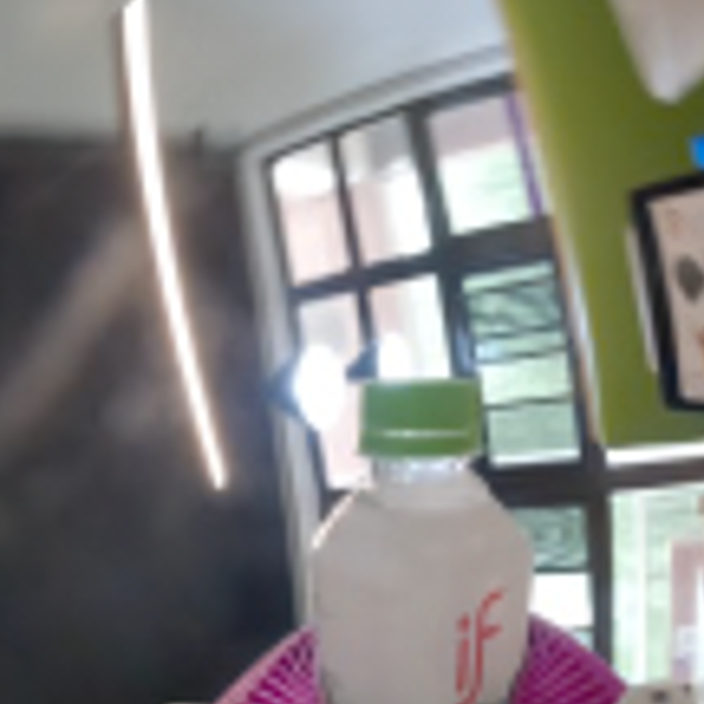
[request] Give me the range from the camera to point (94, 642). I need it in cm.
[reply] 236.5 cm
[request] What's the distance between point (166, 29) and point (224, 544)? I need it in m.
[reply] 2.717 m
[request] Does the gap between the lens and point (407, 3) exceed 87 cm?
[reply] Yes
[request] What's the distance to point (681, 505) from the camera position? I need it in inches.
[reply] 101.5 in
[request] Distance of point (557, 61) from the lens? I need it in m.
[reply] 1.054 m
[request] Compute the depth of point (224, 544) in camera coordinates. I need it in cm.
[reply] 319.9 cm
